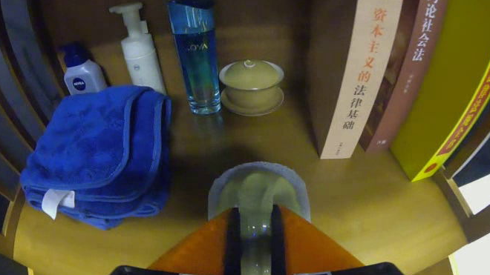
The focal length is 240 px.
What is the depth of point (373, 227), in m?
0.204
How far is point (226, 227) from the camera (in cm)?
11.7
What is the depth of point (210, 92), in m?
0.337
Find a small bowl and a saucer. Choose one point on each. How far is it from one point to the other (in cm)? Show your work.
Small bowl: pixel (250, 77), depth ≈ 31.0 cm
Saucer: pixel (234, 108), depth ≈ 34.4 cm
Offset in the image plane ≈ 5.1 cm
Depth offset = 34.4 − 31.0 = 3.4 cm
Total distance = √(offset in the image plane² + depth offset²) = √(5.1² + 3.4²) = 6.1 cm
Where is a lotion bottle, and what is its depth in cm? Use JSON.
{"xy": [138, 49], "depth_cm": 29.0}
